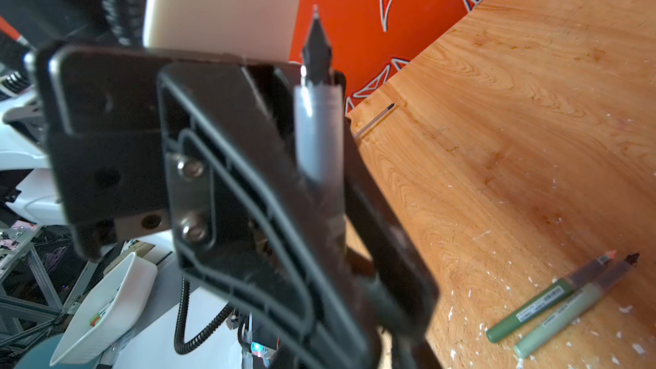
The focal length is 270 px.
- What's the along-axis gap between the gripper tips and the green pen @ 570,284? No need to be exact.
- 10 cm
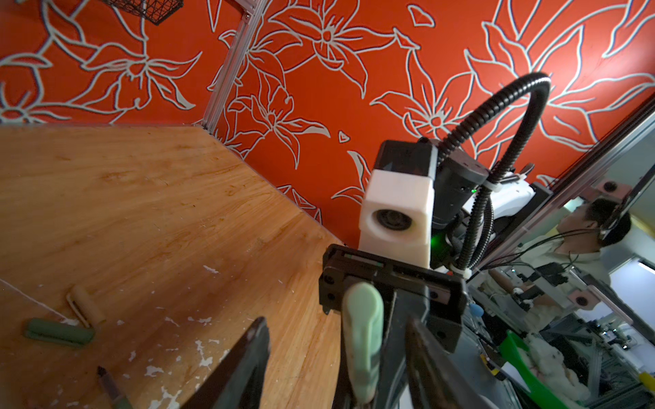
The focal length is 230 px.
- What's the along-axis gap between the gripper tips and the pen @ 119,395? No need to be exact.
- 7 cm
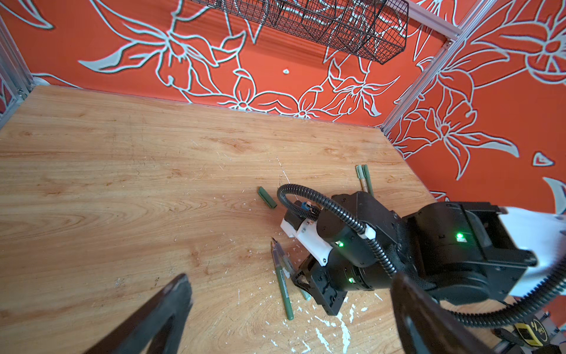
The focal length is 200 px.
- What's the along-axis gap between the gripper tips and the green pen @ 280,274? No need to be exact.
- 18 cm
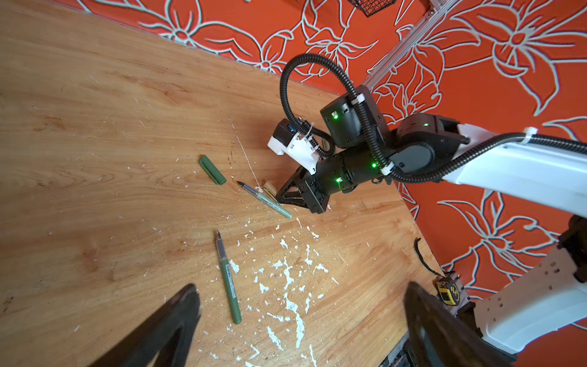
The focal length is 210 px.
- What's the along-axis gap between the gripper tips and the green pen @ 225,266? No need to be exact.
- 15 cm
